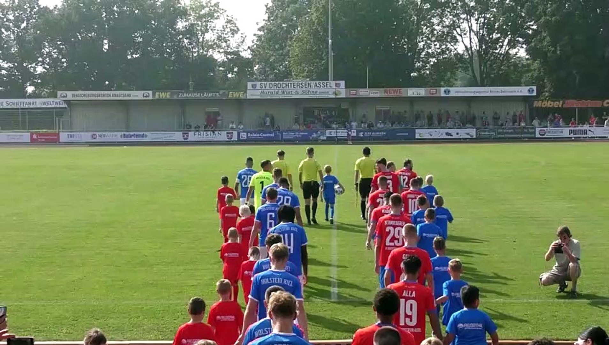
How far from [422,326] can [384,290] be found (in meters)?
1.56

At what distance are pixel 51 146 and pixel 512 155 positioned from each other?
36735mm

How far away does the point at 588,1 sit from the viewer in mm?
76250

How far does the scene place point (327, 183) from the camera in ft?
62.5

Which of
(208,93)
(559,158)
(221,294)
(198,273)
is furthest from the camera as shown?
(208,93)

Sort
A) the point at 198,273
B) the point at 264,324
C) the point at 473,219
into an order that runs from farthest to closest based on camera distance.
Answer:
the point at 473,219, the point at 198,273, the point at 264,324

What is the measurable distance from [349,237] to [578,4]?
6765 centimetres

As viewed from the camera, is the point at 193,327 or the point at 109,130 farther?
the point at 109,130

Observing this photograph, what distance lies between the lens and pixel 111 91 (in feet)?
226

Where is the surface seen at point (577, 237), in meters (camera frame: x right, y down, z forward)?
(6.44, 1.53, 16.92)

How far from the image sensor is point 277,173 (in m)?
13.5

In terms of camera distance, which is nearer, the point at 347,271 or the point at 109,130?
the point at 347,271

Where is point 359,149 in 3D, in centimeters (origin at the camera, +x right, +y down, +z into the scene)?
(378, -156, 4900)

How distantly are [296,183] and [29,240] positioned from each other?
14114 millimetres

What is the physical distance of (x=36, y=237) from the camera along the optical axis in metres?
17.5

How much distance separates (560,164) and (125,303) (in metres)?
28.6

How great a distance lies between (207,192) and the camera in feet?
85.1

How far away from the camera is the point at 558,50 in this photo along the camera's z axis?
76500mm

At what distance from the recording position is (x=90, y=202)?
78.8 ft

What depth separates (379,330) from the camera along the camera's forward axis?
4.93 metres

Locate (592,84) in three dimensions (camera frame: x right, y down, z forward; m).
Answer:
(30.83, -9.39, 77.00)

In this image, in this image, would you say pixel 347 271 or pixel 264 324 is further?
pixel 347 271

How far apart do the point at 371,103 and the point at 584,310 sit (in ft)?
190
